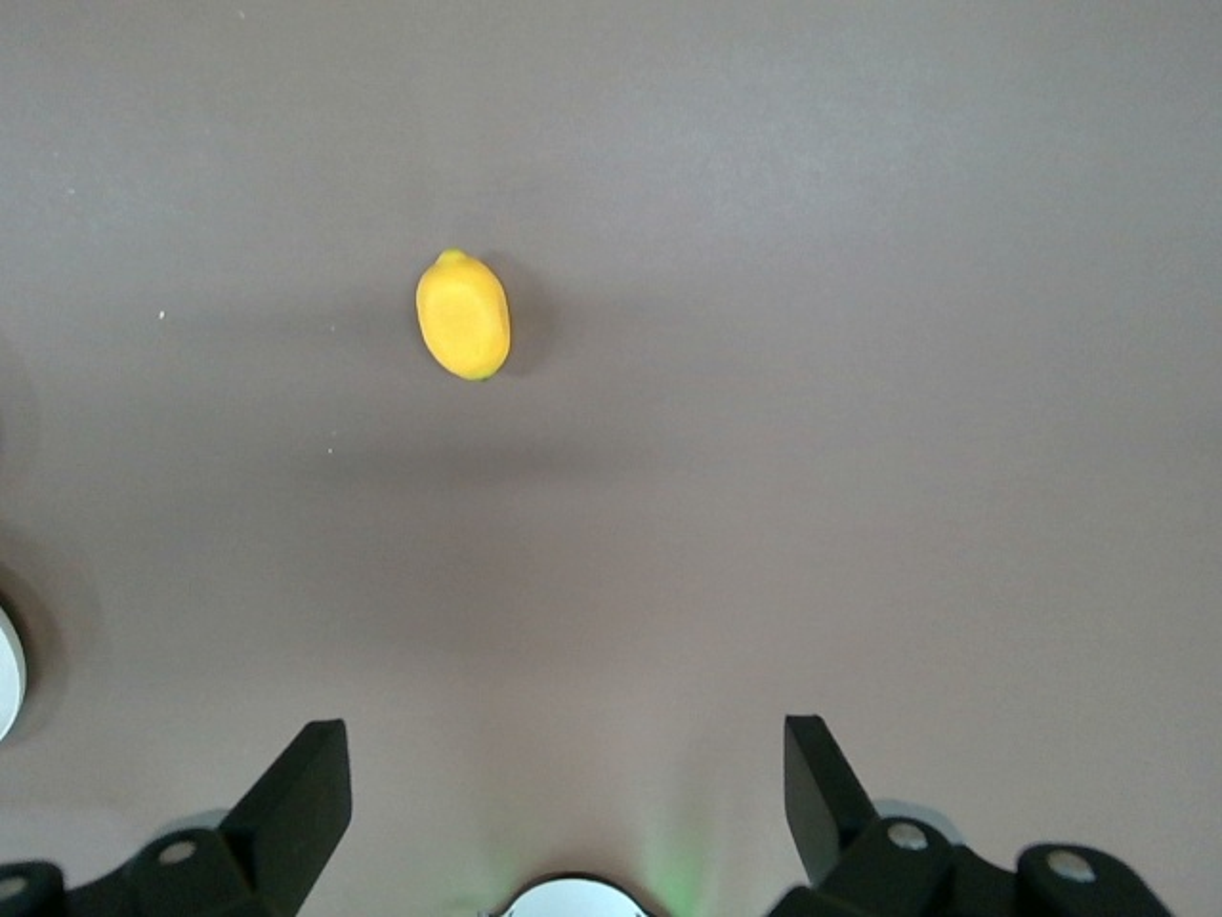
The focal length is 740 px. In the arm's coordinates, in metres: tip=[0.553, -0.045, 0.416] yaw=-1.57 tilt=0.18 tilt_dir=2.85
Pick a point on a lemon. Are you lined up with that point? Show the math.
Lemon: at (461, 295)
Going straight down, the gripper lands at: (624, 381)
Error right in the image ~ -0.108 m
Error up in the image ~ 0.069 m
Image right, in the arm's axes = (cos(yaw), sin(yaw)) = (cos(-1.57), sin(-1.57)) = (0.001, -1.000)
Image up, in the arm's axes = (-sin(yaw), cos(yaw)) = (1.000, 0.001)
Move = error right * image right + error up * image up = -0.108 * (0.001, -1.000) + 0.069 * (1.000, 0.001) = (0.069, 0.108) m
New position = tip + move = (0.553, -0.045) + (0.069, 0.108) = (0.622, 0.063) m
Distance to move = sqrt(0.069**2 + 0.108**2) = 0.128 m
Lined up (within 0.02 m)? 0.128 >= 0.02, so no
